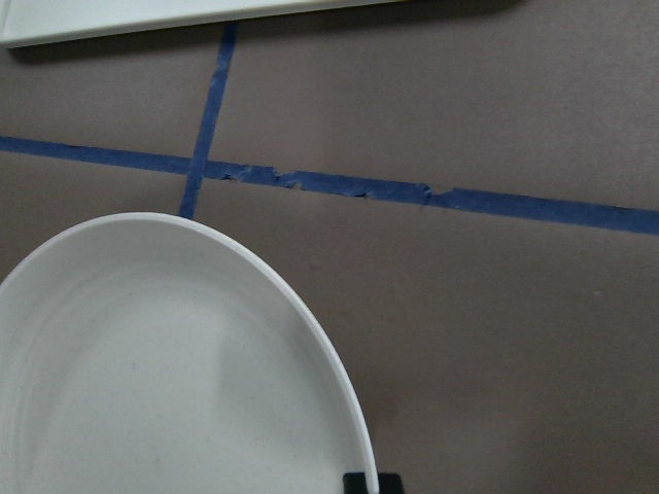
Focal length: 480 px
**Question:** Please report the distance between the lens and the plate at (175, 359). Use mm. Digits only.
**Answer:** 205

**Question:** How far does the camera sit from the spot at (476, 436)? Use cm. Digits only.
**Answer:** 19.2

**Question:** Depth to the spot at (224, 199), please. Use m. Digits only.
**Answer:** 0.253

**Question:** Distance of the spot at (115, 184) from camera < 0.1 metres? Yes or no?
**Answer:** no

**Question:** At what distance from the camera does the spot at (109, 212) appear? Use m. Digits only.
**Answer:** 0.277

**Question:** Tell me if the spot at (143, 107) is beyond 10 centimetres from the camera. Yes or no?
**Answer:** yes

